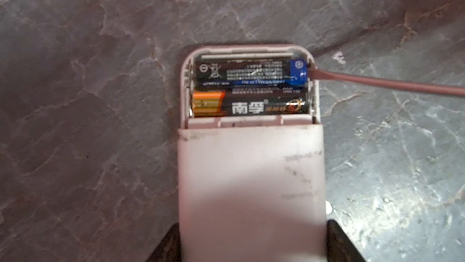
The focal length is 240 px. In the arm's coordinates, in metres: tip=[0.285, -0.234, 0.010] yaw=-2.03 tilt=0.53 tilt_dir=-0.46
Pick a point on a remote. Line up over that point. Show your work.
Remote: at (251, 190)
Going straight down, the gripper lands at: (251, 237)
Offset right in the picture ≈ 0.000 m
Offset up in the picture ≈ 0.021 m
Picture right, in the arm's axes = (cos(yaw), sin(yaw)) = (cos(-2.03), sin(-2.03)) = (-0.443, -0.896)
Picture up, in the arm's axes = (-sin(yaw), cos(yaw)) = (0.896, -0.443)
Move = offset right × picture right + offset up × picture up = 0.000 × (-0.443, -0.896) + 0.021 × (0.896, -0.443) = (0.019, -0.009) m
Target = tip + move = (0.285, -0.234) + (0.019, -0.009) = (0.304, -0.243) m
Distance to move = √(0.019² + (-0.009)²) = 0.021 m
Lined up to begin with (within 0.02 m)? 0.021 ≥ 0.02, so no
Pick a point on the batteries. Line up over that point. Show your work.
Batteries: at (247, 89)
Going straight down, the gripper lands at: (251, 237)
Offset right in the picture ≈ -0.001 m
Offset up in the picture ≈ 0.054 m
Picture right, in the arm's axes = (cos(yaw), sin(yaw)) = (cos(-2.03), sin(-2.03)) = (-0.443, -0.896)
Picture up, in the arm's axes = (-sin(yaw), cos(yaw)) = (0.896, -0.443)
Move = offset right × picture right + offset up × picture up = -0.001 × (-0.443, -0.896) + 0.054 × (0.896, -0.443) = (0.049, -0.023) m
Target = tip + move = (0.285, -0.234) + (0.049, -0.023) = (0.334, -0.257) m
Distance to move = √(0.049² + (-0.023)²) = 0.054 m
Lined up to begin with (within 0.02 m)? 0.054 ≥ 0.02, so no
